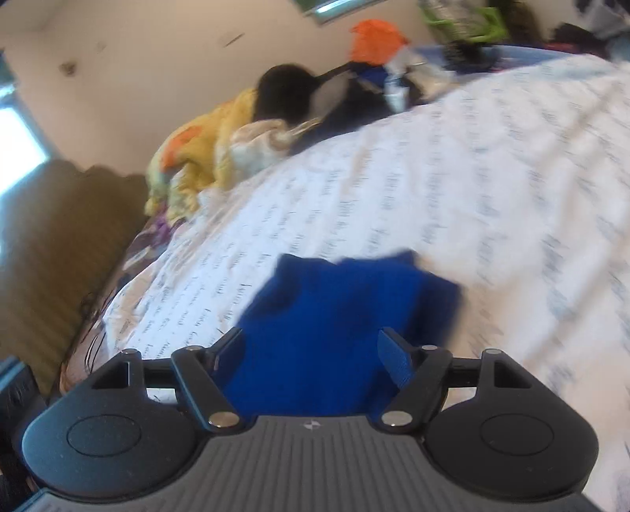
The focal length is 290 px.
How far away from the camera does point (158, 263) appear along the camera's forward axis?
731mm

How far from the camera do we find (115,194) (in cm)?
146.8

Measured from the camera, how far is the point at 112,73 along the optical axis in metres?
1.541

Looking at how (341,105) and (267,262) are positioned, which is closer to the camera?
(267,262)

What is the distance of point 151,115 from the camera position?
1.805 metres

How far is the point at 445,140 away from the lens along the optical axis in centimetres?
39.8

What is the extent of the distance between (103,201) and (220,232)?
127.4 centimetres

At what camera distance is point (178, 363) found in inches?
3.08

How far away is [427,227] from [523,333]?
0.163 meters

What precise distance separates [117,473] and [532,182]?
370 mm

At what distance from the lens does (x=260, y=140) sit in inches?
31.46

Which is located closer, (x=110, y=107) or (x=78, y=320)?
(x=78, y=320)

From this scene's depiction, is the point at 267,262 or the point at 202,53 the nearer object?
the point at 267,262

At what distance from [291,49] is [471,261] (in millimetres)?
2130

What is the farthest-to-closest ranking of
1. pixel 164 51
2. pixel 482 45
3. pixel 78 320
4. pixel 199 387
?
pixel 164 51 → pixel 78 320 → pixel 482 45 → pixel 199 387

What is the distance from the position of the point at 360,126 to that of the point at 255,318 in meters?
0.570

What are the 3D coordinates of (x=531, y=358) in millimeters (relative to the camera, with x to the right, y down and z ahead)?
(152, 66, 154)

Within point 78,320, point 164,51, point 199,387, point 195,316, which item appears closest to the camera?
point 199,387

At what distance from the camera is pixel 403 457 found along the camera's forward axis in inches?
1.77

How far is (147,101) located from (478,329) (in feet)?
8.020

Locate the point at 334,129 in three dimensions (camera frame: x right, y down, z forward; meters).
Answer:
(0.059, -0.348, 0.706)

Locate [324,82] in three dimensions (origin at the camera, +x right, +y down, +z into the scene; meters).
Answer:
(0.045, -0.664, 0.926)

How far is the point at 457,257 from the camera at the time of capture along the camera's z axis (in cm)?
25.1
